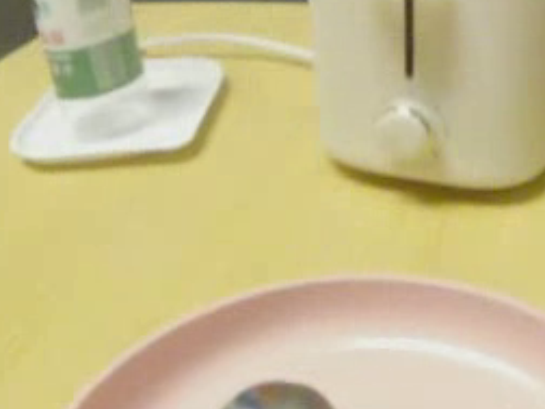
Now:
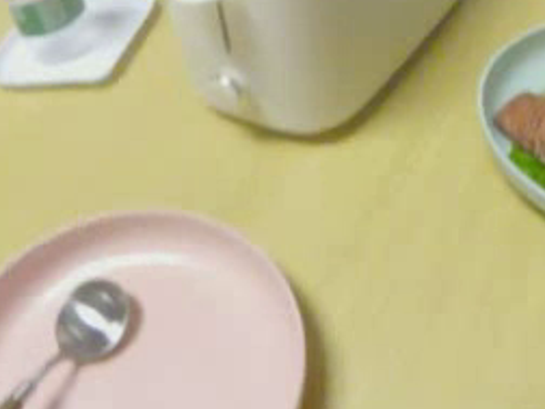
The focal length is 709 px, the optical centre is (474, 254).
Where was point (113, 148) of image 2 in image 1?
[221, 220]
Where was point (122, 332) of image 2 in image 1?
out of view
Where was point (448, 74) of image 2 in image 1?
out of view
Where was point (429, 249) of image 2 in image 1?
out of view
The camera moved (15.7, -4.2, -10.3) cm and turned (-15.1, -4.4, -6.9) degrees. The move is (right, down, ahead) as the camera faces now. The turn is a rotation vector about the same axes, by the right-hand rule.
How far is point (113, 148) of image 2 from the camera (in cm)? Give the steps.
Match in image 1: (221, 220)
Lens distortion: too large to triangulate
Depth ≈ 44.9 cm
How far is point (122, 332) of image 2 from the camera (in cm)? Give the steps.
Match in image 1: out of view, so can't triangulate
Depth ≈ 34.8 cm
